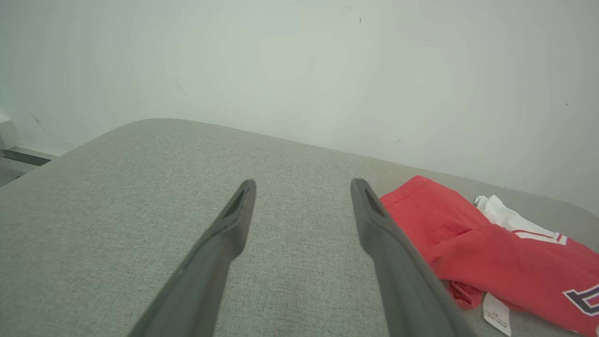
- What's the distance from my viewpoint to the surface at (509, 317) (cm)?
= 20.3
- What's the distance from my viewpoint to the surface at (517, 294) (cm)?
= 19.2
- What's the distance from my viewpoint to the surface at (270, 144) (cm)?
= 43.3
- What's the distance from my viewpoint to the surface at (125, 92) (cm)?
= 61.7
- What's the distance from my viewpoint to the surface at (312, 24) (cm)?
= 52.6
- What's the distance from my viewpoint to the surface at (397, 146) (cm)?
= 63.6
- Tell me the distance between the camera and the surface at (469, 220). [cm]
= 25.4
- From the surface at (517, 294), how far is the surface at (125, 92) (cm)?
= 84.9
